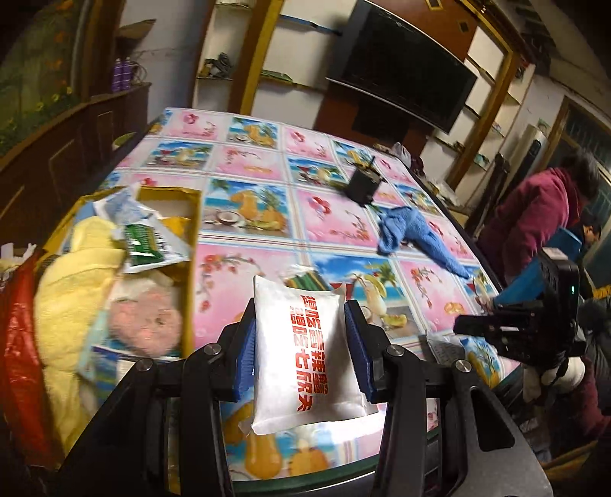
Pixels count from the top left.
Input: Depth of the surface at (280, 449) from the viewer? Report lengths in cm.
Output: 13.3
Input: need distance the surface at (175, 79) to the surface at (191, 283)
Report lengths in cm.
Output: 174.3
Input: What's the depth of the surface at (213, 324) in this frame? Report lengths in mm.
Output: 197
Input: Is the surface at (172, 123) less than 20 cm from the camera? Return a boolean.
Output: false
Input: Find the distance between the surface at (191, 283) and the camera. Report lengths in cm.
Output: 16.8
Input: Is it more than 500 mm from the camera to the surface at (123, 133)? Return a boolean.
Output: true
